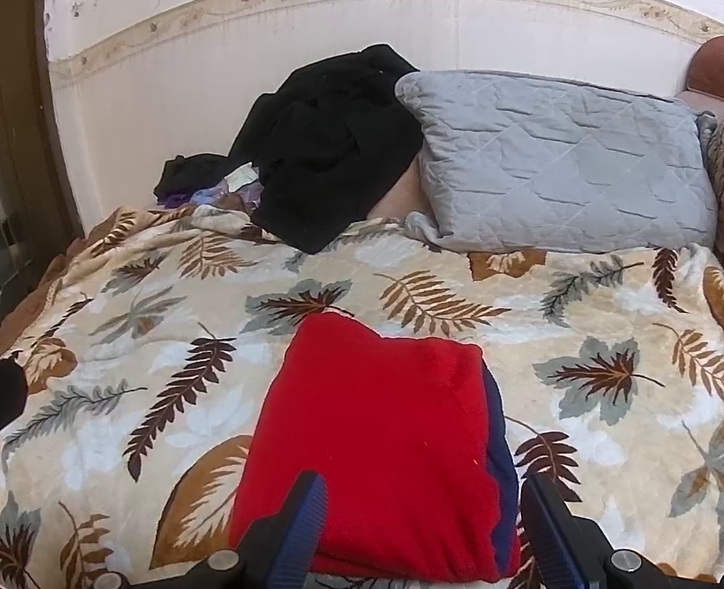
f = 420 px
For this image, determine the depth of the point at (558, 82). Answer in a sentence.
It's about 63.8 cm away.

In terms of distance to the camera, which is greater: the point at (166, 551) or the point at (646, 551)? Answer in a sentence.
That's the point at (166, 551).

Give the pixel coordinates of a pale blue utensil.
I can't see the pale blue utensil here.

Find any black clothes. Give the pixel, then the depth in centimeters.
(331, 153), 73.7 cm

